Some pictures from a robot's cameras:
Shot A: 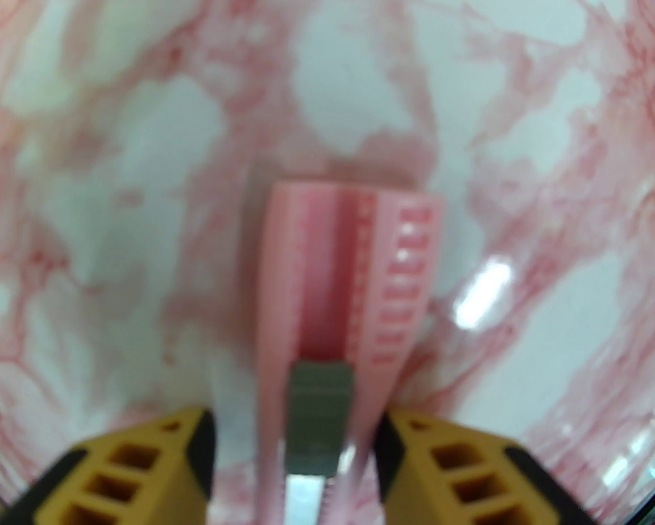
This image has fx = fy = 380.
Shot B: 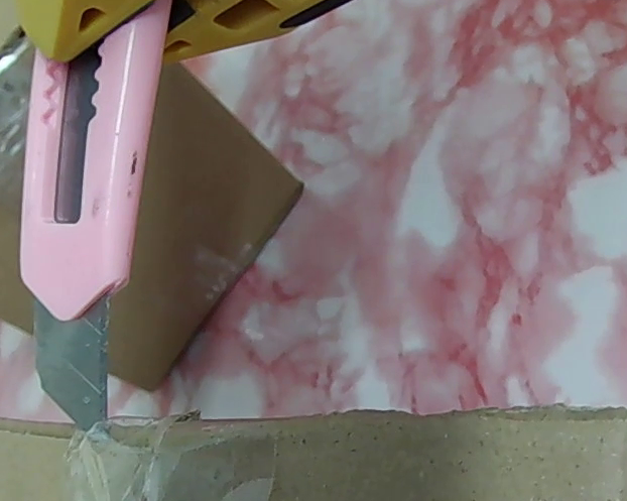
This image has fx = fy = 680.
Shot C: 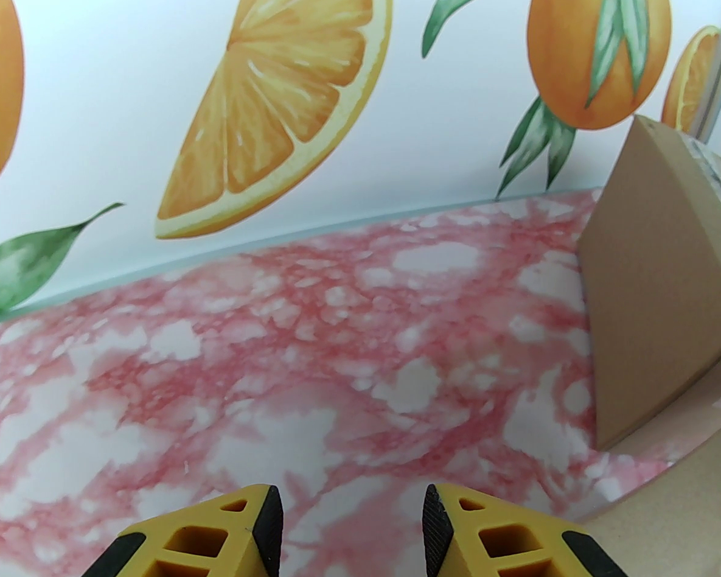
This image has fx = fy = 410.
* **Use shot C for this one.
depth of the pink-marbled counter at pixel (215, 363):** 29.9 cm
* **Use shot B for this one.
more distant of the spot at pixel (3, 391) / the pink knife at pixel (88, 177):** the spot at pixel (3, 391)
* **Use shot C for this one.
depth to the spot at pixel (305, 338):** 31.6 cm
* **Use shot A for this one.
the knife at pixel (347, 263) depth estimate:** 7.3 cm
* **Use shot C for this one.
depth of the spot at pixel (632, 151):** 27.1 cm
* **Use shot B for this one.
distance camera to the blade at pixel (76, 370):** 11.8 cm
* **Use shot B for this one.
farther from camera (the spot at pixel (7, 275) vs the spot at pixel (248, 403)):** the spot at pixel (248, 403)
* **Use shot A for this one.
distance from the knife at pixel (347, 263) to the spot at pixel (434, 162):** 3.0 cm
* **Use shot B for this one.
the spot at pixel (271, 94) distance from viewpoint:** 39.7 cm
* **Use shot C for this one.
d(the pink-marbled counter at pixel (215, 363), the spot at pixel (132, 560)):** 26.0 cm
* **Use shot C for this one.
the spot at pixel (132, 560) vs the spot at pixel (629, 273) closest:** the spot at pixel (132, 560)
